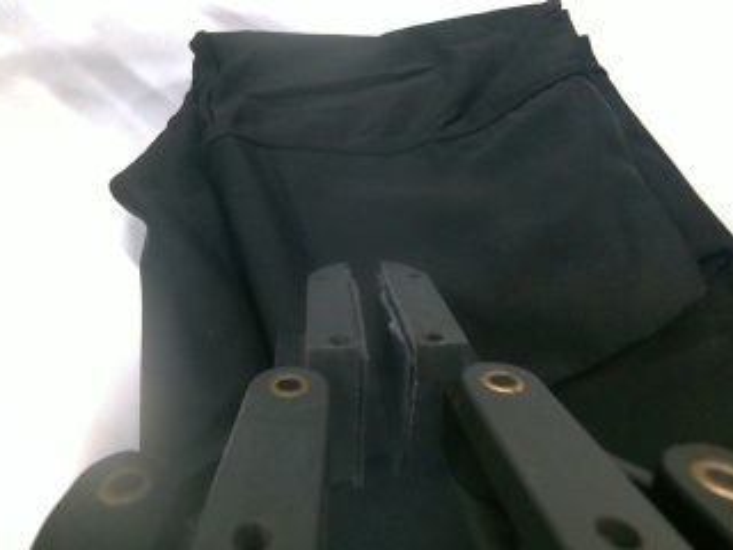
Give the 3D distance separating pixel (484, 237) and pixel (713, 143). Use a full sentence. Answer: Pixel (484, 237) and pixel (713, 143) are 11.4 centimeters apart.
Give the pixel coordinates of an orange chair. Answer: I'd need a view that shows the orange chair, and this one doesn't.
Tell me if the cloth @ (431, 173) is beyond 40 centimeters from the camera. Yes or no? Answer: No.
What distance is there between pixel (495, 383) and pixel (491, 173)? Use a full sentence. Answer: The distance from pixel (495, 383) to pixel (491, 173) is 14.6 centimeters.
